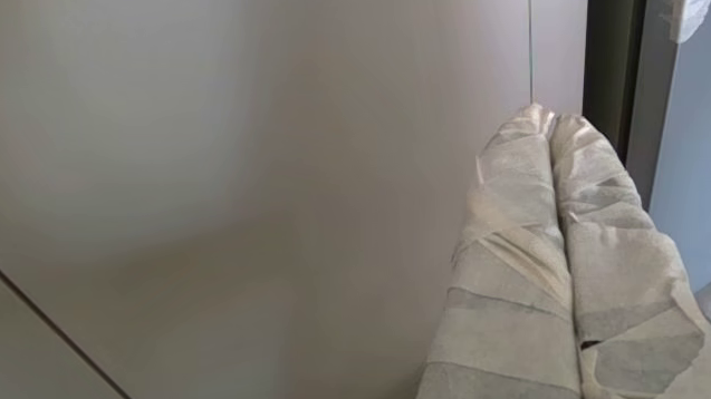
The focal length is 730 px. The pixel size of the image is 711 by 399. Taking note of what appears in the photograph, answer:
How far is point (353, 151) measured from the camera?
639 mm

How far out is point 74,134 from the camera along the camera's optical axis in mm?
508

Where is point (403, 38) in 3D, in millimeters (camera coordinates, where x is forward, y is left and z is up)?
(583, -38, 129)

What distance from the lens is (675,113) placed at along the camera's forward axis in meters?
0.696

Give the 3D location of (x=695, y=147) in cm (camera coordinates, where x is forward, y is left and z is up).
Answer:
(76.0, -37.0, 5.7)

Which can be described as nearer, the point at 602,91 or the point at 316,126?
the point at 316,126

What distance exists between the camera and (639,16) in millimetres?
649

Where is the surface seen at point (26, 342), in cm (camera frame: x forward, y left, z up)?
(61.1, 24.4, -10.7)

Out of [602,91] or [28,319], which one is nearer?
[28,319]

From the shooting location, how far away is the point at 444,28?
0.597 metres

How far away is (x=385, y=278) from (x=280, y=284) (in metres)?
0.125

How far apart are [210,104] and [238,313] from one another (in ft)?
0.792

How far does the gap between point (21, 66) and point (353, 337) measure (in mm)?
477

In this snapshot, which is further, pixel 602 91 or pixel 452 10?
pixel 602 91

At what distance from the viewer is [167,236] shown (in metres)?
0.605

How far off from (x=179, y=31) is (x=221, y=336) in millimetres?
327

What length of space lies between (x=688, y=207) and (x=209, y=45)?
61.2 cm

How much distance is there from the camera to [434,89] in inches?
25.10

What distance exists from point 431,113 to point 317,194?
0.123m

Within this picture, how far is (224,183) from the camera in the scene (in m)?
0.596

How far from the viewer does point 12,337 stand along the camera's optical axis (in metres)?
0.601
